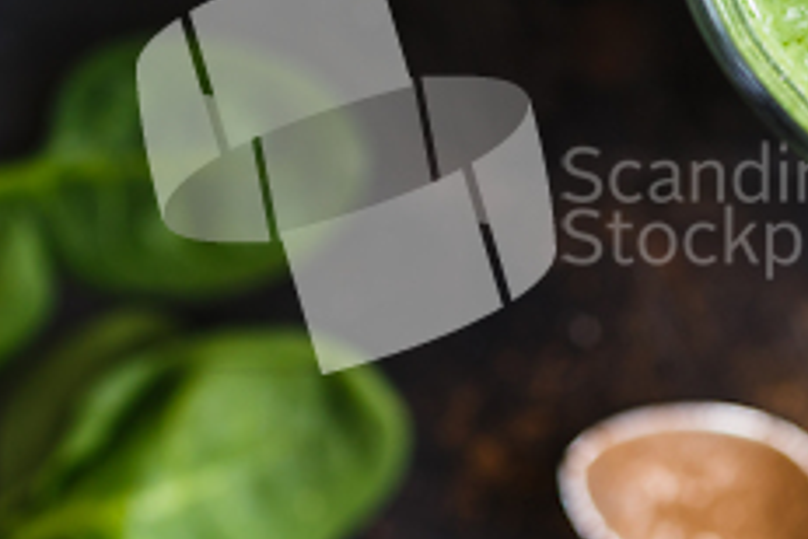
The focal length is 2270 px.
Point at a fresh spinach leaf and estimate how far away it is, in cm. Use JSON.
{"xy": [110, 197], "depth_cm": 33.6}
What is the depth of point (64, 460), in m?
0.34
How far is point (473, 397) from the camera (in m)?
0.34
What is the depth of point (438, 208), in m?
0.34
